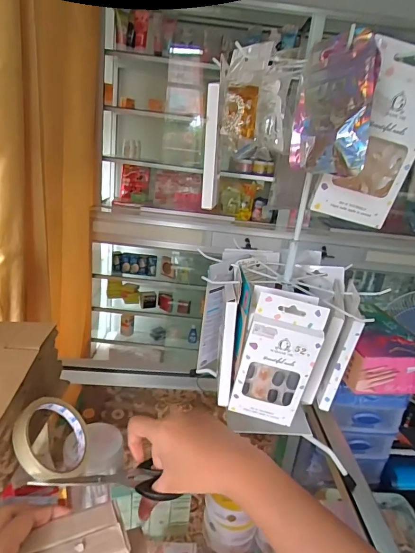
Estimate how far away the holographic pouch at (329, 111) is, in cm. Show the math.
Edge pixels: (356, 28), (333, 174)
Real size ~ 11.1 cm
Apparent size = sqrt((356 - 333)**2 + (174 - 28)**2) = 148 px
Focal length ~ 380 px
Distance = focal length * real size / apparent size = 380 * 11.1 / 148 = 28.5 cm
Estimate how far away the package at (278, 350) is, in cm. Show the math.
Edge pixels: (295, 299), (262, 420)
Real size ~ 12.7 cm
Apparent size = sqrt((295 - 262)**2 + (420 - 299)**2) = 125 px
Distance = focal length * real size / apparent size = 380 * 12.7 / 125 = 38.6 cm
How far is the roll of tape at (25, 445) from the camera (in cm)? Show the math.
Edge pixels: (49, 397), (49, 480)
Real size ~ 9.4 cm
Apparent size = 480 - 397 = 83 px
Distance = focal length * real size / apparent size = 380 * 9.4 / 83 = 43.0 cm
